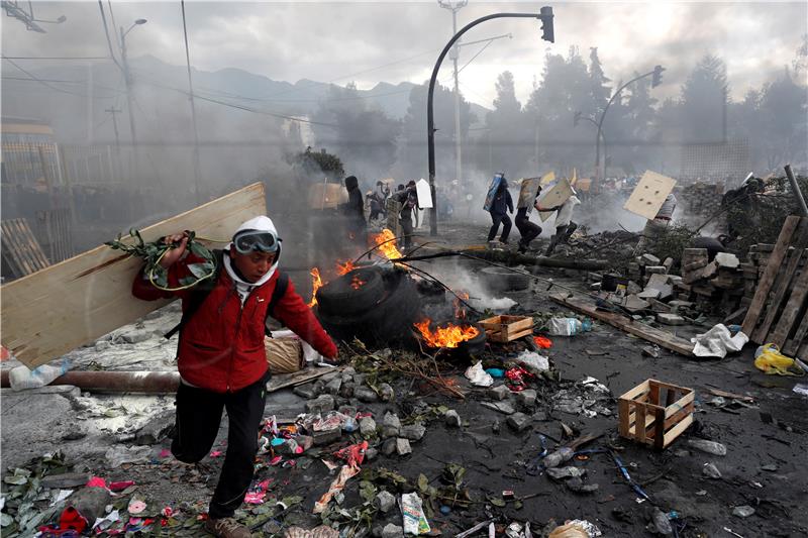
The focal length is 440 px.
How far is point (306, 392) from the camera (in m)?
5.059
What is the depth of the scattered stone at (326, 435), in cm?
402.3
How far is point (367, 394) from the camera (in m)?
4.871
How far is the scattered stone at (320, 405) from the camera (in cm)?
466.4
